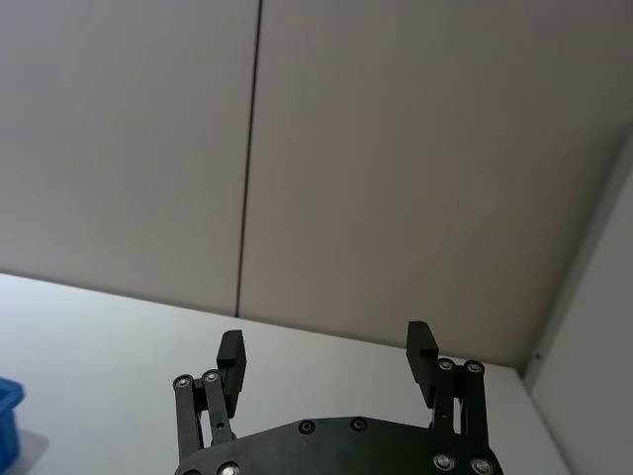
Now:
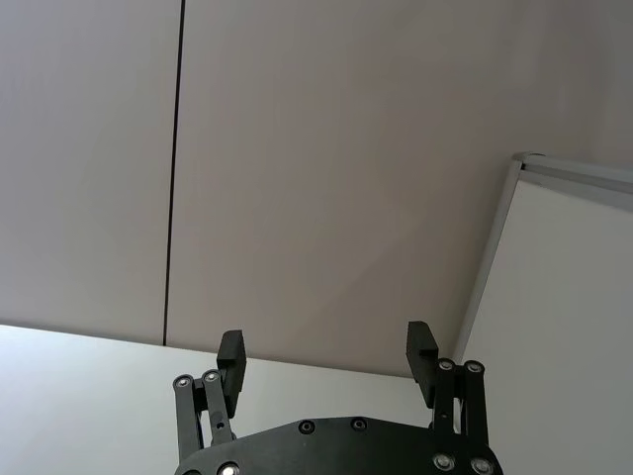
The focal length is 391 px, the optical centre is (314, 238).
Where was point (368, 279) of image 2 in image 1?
[451, 259]
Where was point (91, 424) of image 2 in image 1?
hidden
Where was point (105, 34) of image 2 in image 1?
[186, 0]
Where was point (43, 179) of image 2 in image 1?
[126, 152]
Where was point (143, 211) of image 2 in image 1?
[221, 184]
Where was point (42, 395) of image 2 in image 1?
[131, 359]
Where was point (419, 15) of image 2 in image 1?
out of view
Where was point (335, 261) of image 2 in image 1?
[417, 239]
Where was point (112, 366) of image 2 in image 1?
[191, 336]
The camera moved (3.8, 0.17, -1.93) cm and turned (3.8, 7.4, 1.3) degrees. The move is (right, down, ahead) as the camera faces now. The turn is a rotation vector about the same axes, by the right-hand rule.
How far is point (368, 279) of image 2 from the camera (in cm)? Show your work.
Same point in image 1: (451, 259)
Lens distortion: small
Without the rotation = (451, 259) rotated by (-3.8, -7.4, -1.3) degrees = (398, 281)
Parallax in x = 398 - 368 = 30 px
Pixels from centre = 398 - 314 = 84 px
Depth = (focal length · move right - pixels from centre · move ahead) / parallax = (391 · 3.8 - 84 · (-1.93)) / 30 = (1485.8 - (-162.12)) / 30 = 1647.92 / 30 = 54.9 cm
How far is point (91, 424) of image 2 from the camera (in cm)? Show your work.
Same point in image 1: hidden, so can't triangulate
Estimated depth ≈ 42.7 cm
